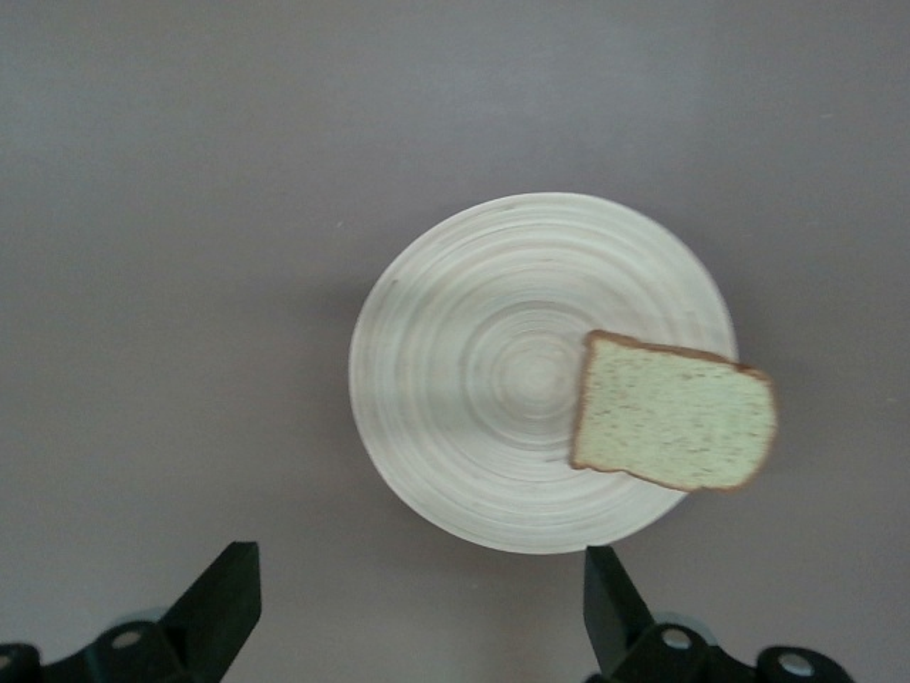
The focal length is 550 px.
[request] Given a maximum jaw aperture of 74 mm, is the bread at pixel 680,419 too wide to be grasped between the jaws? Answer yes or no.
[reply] yes
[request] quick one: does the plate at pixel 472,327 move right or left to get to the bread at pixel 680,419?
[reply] right
